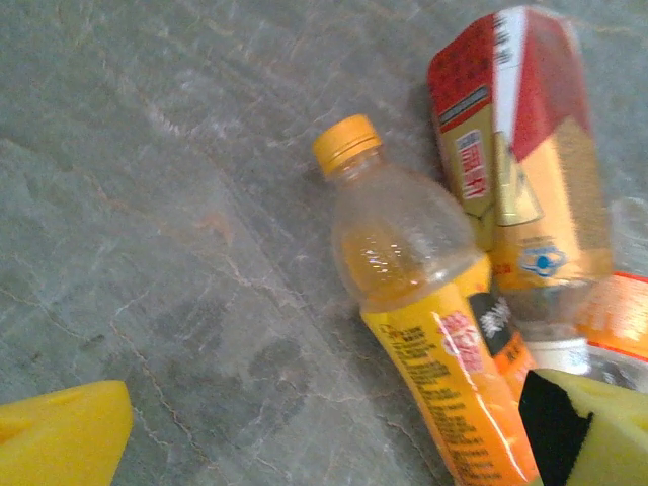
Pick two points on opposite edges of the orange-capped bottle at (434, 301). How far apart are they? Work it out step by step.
Real size ≈ 5.4 cm
Endpoints: (373, 333), (487, 275)
Size in the image = √((487 - 373)² + (333 - 275)²) = 128 px
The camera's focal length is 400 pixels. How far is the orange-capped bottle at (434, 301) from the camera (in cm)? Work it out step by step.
Distance = focal length · real size / size in the image = 400 · 5.4 / 128 = 16.9 cm
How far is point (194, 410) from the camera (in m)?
0.176
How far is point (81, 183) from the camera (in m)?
0.180
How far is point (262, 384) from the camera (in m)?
0.187
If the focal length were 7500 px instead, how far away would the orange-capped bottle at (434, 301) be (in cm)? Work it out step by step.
Distance = focal length · real size / size in the image = 7500 · 5.4 / 128 = 316.4 cm
